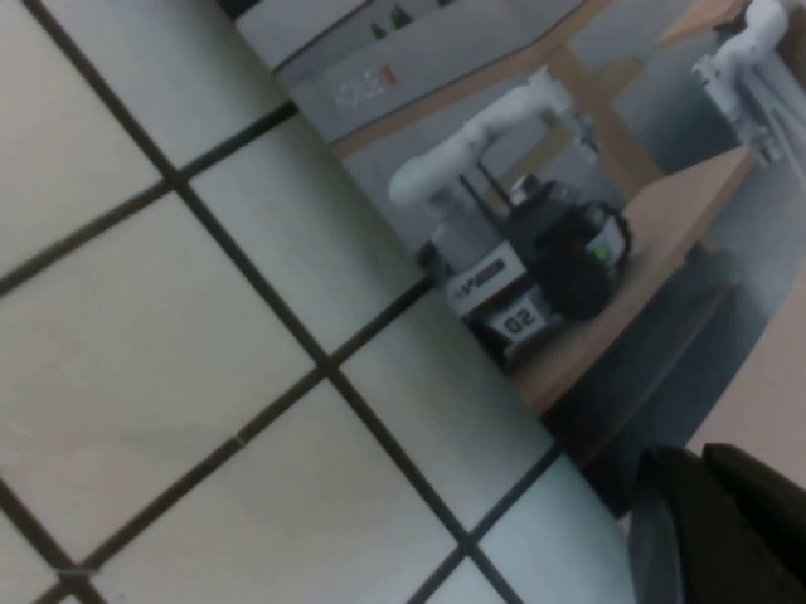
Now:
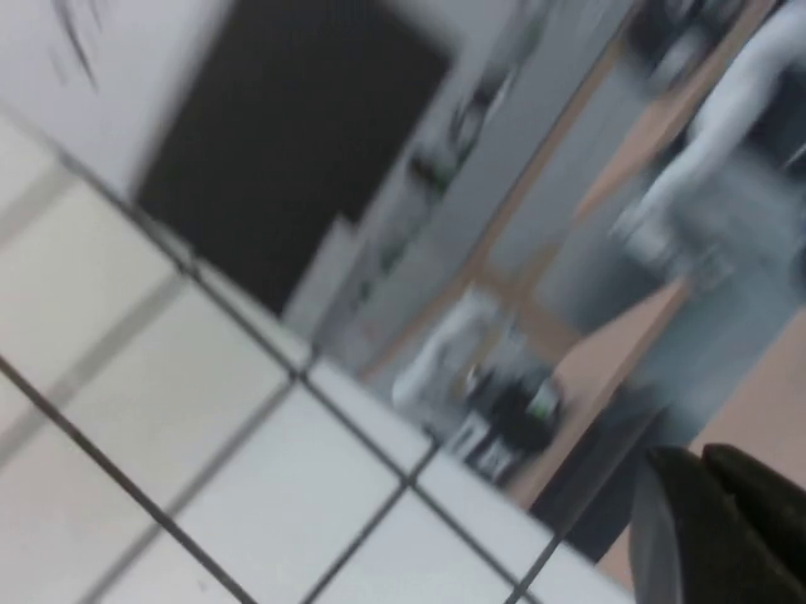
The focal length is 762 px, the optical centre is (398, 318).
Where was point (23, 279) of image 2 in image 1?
out of view
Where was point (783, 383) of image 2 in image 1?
out of view
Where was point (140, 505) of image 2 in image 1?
out of view
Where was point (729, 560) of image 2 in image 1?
on the gripper
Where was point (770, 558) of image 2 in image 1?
on the gripper
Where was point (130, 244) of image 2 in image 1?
out of view
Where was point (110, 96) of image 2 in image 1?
out of view
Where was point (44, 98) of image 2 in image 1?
out of view
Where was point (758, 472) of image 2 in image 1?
on the gripper
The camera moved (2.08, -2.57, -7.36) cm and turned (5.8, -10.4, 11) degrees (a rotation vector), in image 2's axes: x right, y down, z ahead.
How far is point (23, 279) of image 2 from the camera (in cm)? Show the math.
Same point in image 1: out of view, so can't triangulate
Estimated depth: about 20.1 cm
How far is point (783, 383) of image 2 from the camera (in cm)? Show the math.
Same point in image 1: out of view, so can't triangulate
Estimated depth: about 24.5 cm
